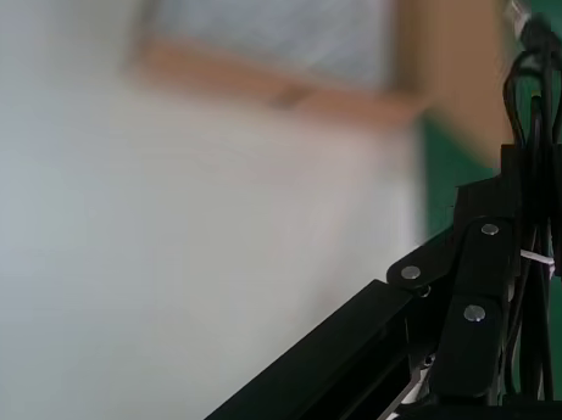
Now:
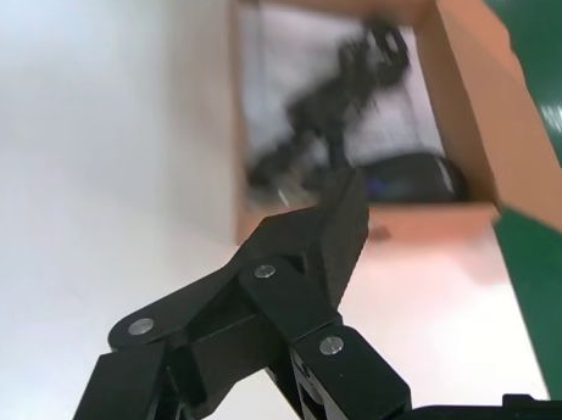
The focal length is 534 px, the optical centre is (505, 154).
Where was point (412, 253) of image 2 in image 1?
[320, 125]
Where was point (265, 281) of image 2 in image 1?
on the gripper
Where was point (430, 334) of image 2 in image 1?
[315, 210]
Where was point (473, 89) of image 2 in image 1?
out of view
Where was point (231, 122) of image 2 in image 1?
out of view
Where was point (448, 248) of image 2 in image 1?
[359, 131]
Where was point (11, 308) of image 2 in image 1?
out of view
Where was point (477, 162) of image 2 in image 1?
[416, 52]
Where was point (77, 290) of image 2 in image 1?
out of view
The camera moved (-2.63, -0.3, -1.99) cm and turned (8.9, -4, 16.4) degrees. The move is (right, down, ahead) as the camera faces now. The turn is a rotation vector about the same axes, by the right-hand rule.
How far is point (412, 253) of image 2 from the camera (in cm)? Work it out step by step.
Match in image 1: (320, 125)
Lens distortion: small
Corrected for the turn = (320, 125) rotated by (-8.9, 4, -16.4) degrees = (370, 255)
Parallax in x = 370 − 412 = -42 px
Pixels from centre = 370 − 505 = -135 px
Depth = (focal length × move right − pixels from centre × move ahead) / parallax = (534 × (-2.63) − (-135) × (-1.99)) / (-42) = (-1404.42 − 268.65) / (-42) = -1673.07 / (-42) = 39.8 cm
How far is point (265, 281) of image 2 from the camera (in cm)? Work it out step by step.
Match in image 1: it moves with the camera, so can't triangulate
Depth ≈ 9.8 cm
